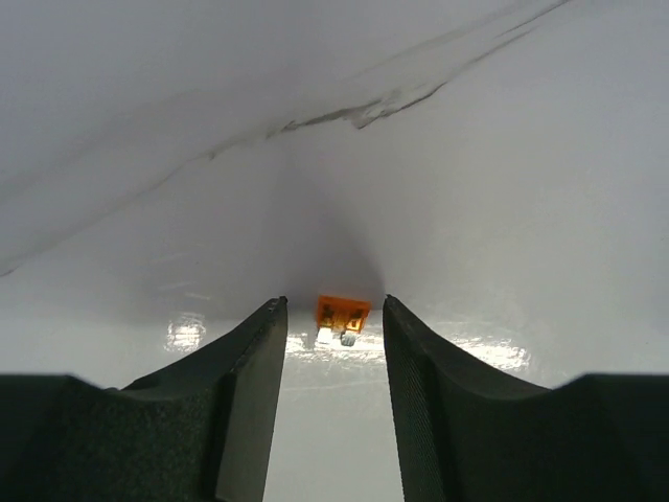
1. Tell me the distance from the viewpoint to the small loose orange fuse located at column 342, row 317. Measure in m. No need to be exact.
About 0.15 meters.
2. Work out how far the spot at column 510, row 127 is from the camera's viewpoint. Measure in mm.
About 139 millimeters.
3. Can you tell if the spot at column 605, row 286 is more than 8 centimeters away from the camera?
Yes.
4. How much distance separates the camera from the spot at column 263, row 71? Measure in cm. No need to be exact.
About 13 centimeters.
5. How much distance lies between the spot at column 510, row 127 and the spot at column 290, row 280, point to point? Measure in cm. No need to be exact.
About 9 centimeters.
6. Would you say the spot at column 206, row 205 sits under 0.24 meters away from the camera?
Yes.
